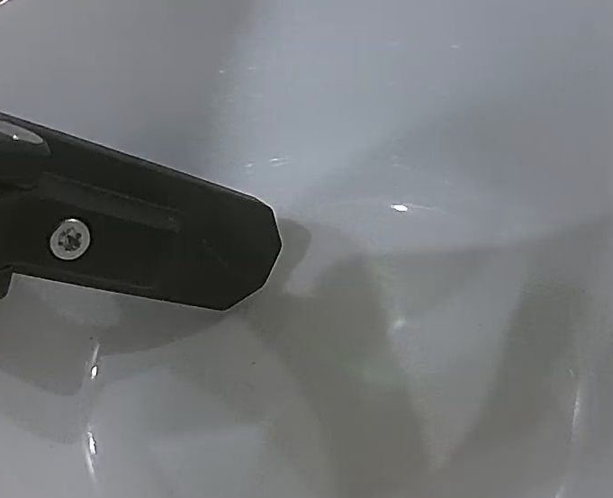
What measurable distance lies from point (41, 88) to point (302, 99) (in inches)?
1.71

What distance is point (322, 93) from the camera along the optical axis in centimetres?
9.2

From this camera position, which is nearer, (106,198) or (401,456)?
(106,198)

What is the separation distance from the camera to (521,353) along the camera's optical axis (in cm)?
9.2

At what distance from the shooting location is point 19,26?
2.70 inches

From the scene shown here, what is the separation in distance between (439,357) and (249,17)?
0.067 metres

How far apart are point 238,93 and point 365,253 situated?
37mm

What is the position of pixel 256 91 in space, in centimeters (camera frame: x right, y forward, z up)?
(-0.8, 9.1, 2.7)

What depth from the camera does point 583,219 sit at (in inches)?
3.37

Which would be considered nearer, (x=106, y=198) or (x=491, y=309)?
(x=106, y=198)

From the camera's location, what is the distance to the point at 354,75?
90 mm

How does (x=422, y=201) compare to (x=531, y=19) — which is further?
(x=422, y=201)

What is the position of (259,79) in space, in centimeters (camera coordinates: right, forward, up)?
(-0.8, 9.0, 2.8)

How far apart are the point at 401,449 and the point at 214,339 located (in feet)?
0.126

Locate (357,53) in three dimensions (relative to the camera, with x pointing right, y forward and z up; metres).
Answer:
(0.008, 0.088, 0.032)

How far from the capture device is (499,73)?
83 millimetres

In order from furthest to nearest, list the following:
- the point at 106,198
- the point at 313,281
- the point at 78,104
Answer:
the point at 313,281, the point at 78,104, the point at 106,198

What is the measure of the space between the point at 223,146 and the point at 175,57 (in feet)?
0.060

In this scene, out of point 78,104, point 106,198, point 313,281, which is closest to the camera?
point 106,198

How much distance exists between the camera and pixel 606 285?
84 mm

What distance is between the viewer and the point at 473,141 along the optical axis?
92mm

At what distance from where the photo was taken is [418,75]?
0.088 m
